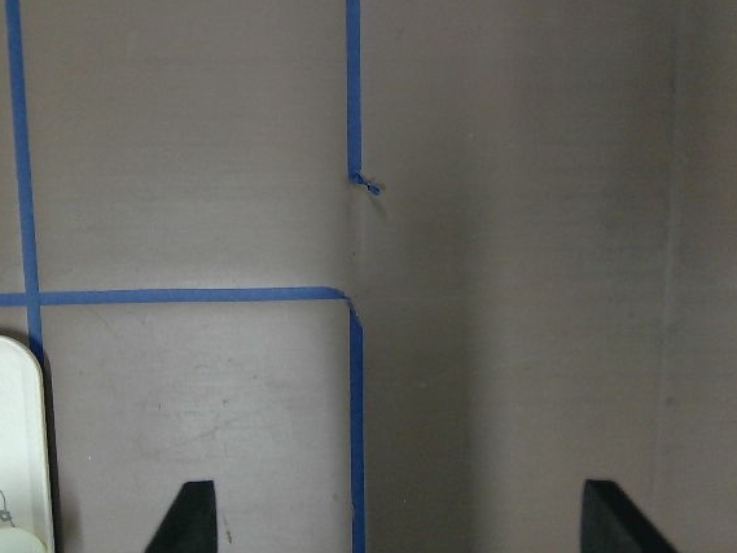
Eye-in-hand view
the spot at <428, 9> distance to camera: 17.0 inches
est. distance the spot at <672, 295> to the spot at <593, 175>: 4.4 inches
d(the spot at <25, 187>, the spot at <504, 100>): 14.0 inches
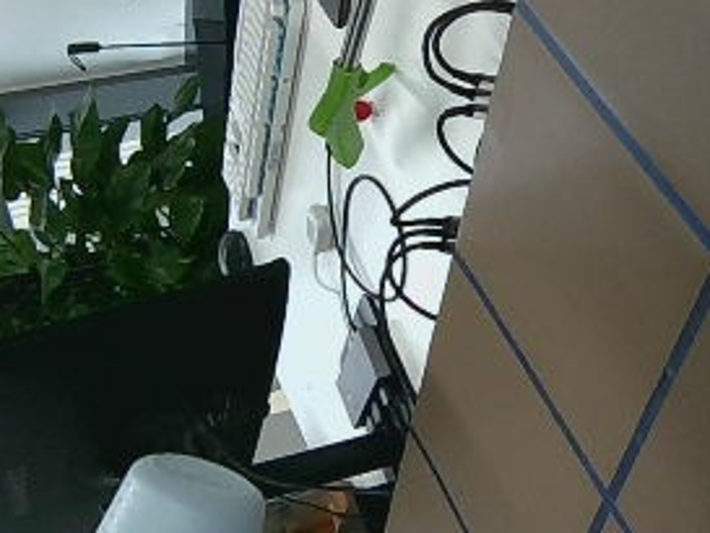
the spot at <289, 3> distance to camera: 52.7 inches
est. distance the spot at <289, 3> to the spot at <178, 425>: 18.6 inches
d(the spot at <607, 269>, the spot at <292, 22>): 27.7 inches
